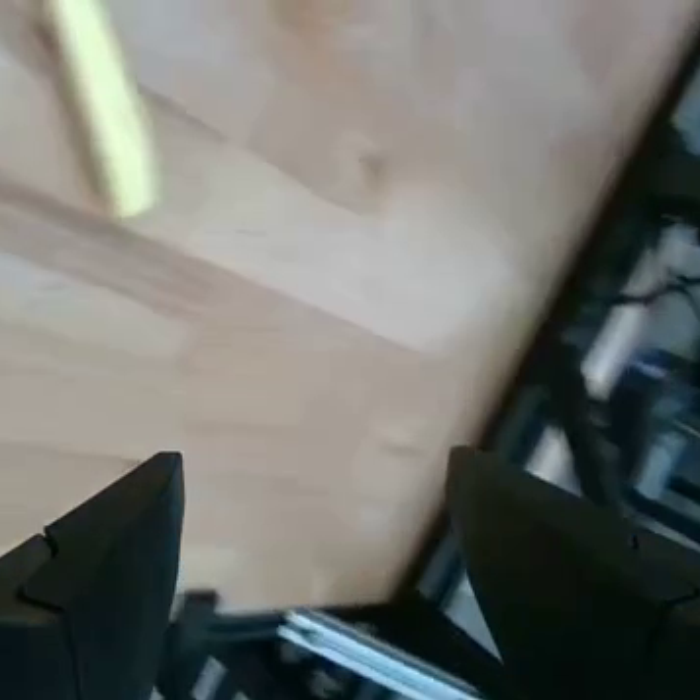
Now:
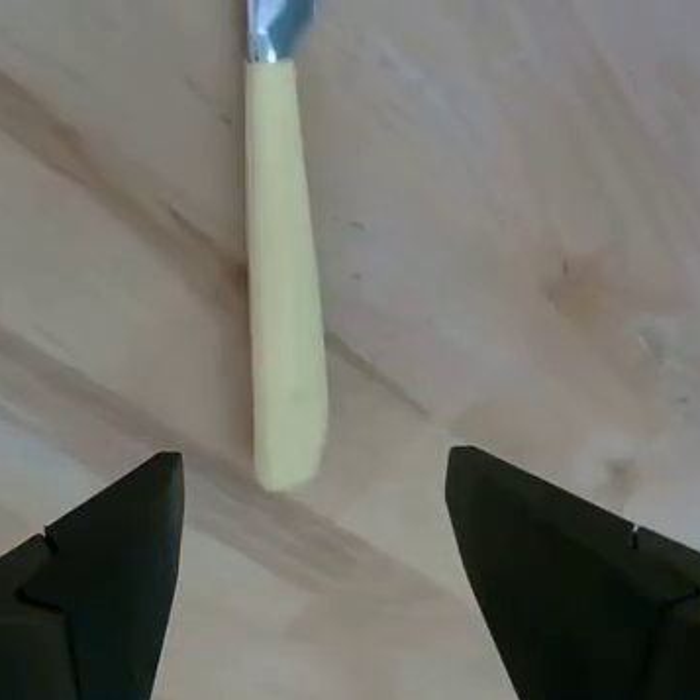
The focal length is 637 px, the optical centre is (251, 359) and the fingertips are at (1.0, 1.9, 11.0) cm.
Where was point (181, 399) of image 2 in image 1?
[25, 153]
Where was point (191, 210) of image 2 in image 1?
out of view
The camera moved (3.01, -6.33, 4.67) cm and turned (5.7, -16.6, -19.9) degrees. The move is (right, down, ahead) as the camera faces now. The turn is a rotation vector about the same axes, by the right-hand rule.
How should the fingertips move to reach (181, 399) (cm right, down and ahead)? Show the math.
Match in image 1: (25, 153)
Lens distortion: small
Corrected for the turn = (25, 153) rotated by (-5.7, 16.6, 19.9) degrees = (284, 198)
Shift in y = 198 - 399 = -201 px
Pixels from centre = 198 - 359 = -161 px
Depth = (focal length * move down - pixels from centre * move ahead) / shift = (637 * (-6.33) - (-161) * 4.67) / (-201) = (-4032.21 - (-751.87)) / (-201) = -3280.34 / (-201) = 16.3 cm
Right of the camera = (x - centre x) * depth / focal length = (181 - 251) * 16.3 / 637 = -1.8 cm
Down from the camera = (y - centre y) * depth / focal length = (399 - 359) * 16.3 / 637 = 1.0 cm
From the fingertips = (right, down, depth) - fingertips = (-1.8, 1.0, 16.3) - (1.0, 1.9, 11.0) = (-2.8, -0.9, 5.3) cm
If I closed now, would that point be between the fingertips? no
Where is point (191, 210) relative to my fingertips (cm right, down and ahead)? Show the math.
Match in image 1: out of view, so can't triangulate
Depth ~ 14.5 cm
Right of the camera = (x - centre x) * depth / focal length = (191 - 251) * 14.5 / 637 = -1.4 cm
Down from the camera = (y - centre y) * depth / focal length = (210 - 359) * 14.5 / 637 = -3.4 cm
From the fingertips = (right, down, depth) - fingertips = (-1.4, -3.4, 14.5) - (1.0, 1.9, 11.0) = (-2.4, -5.3, 3.5) cm
If I closed now, would that point be between the fingertips? no
